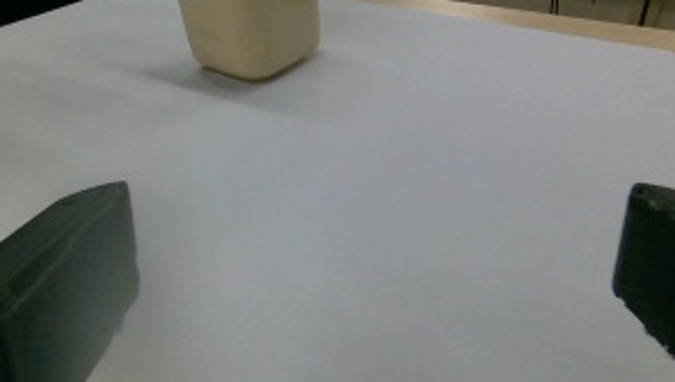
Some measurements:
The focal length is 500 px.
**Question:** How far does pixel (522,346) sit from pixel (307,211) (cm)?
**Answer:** 11.0 centimeters.

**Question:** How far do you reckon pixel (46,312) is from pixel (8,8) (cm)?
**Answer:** 87.0 centimeters.

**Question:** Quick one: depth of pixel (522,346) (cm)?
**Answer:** 17.4 centimeters.

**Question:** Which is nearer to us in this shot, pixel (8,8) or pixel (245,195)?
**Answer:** Pixel (245,195).

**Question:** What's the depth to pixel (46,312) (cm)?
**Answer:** 6.4 centimeters.

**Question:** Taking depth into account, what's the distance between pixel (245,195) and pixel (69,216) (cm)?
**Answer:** 17.7 centimeters.

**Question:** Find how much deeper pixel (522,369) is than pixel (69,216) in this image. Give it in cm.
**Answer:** 9.3 centimeters.

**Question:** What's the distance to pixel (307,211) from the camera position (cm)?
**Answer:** 23.9 centimeters.

